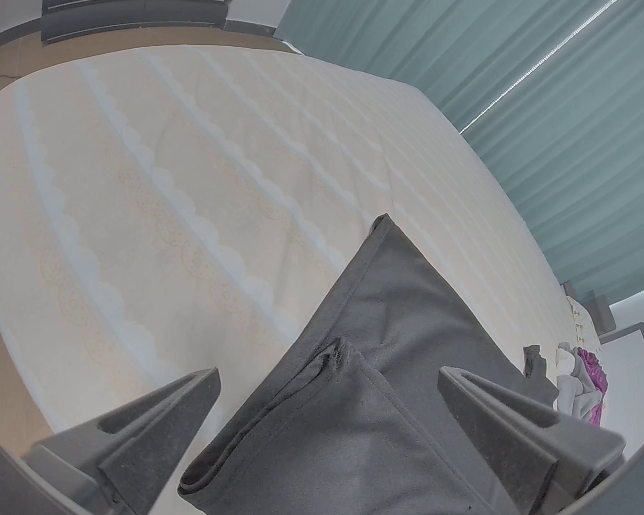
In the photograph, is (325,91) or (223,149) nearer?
(223,149)

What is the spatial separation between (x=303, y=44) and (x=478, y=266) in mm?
2208

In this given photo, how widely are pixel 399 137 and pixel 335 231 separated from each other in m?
0.35

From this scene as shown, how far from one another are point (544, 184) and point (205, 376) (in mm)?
1814

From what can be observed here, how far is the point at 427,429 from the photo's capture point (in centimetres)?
17.4

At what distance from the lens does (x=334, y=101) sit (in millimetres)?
379

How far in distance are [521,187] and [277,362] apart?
1741mm

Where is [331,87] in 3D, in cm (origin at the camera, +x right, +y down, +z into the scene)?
(1.6, -33.2, 40.5)

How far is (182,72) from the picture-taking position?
21.6 centimetres

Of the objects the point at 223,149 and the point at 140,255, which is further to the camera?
the point at 223,149

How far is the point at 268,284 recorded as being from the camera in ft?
0.55

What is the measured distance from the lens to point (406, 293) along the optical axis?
23.4cm

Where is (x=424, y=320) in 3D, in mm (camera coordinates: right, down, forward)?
(108, 67, 233)

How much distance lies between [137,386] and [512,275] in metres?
0.68

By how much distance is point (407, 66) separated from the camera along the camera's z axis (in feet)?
4.12

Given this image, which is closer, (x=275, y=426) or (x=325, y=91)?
(x=275, y=426)

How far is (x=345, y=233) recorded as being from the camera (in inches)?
9.23

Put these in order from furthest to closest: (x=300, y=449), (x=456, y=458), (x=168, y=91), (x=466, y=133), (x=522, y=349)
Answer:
(x=466, y=133) > (x=522, y=349) > (x=168, y=91) > (x=456, y=458) > (x=300, y=449)

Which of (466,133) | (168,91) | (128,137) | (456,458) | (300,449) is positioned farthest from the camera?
(466,133)

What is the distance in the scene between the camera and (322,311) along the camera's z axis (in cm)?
18.1

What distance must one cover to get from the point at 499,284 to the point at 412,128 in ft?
1.43

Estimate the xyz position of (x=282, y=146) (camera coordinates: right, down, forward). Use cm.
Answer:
(-4.4, -12.3, 24.9)

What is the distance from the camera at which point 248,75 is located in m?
0.28
